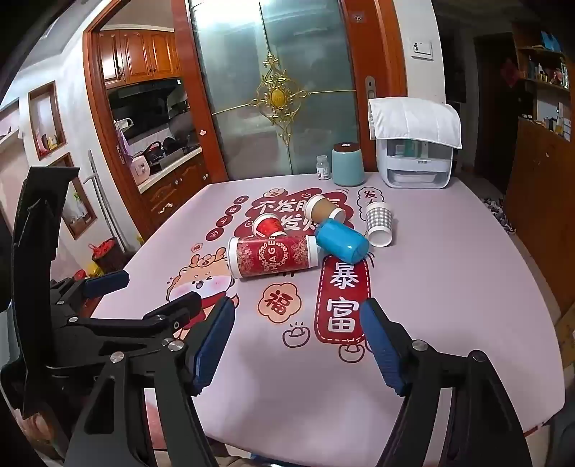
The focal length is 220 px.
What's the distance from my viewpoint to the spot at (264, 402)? ~26.0 cm
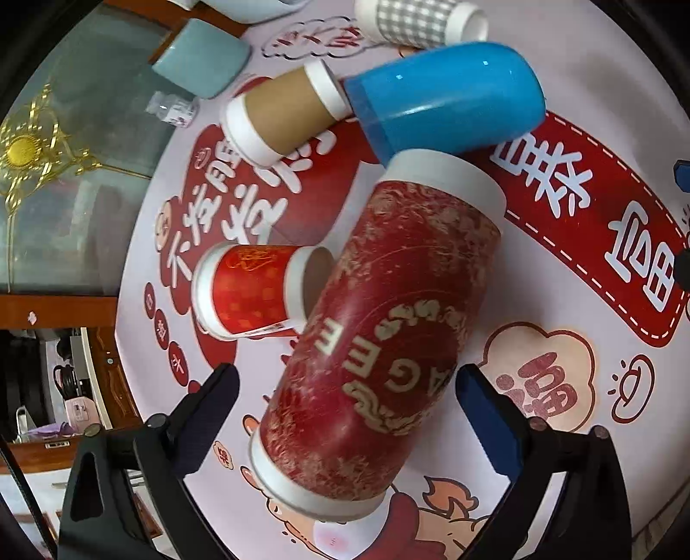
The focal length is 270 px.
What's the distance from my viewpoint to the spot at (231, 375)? ~10.4 cm
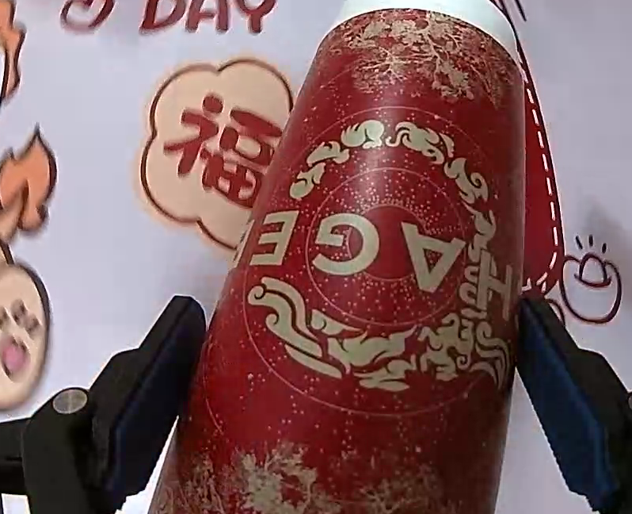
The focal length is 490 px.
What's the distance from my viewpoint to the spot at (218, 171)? ~20.9 cm
